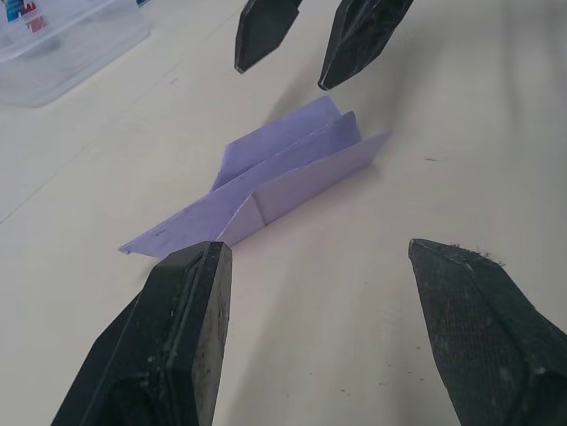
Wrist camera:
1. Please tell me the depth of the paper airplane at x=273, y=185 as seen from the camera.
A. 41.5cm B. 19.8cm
B
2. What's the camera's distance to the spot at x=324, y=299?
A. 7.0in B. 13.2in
A
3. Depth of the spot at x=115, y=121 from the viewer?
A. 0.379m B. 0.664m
A
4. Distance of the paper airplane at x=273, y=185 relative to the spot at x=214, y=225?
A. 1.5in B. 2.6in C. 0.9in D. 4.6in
A
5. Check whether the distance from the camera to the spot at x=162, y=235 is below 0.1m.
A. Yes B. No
B
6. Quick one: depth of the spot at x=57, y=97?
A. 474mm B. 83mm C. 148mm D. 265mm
A
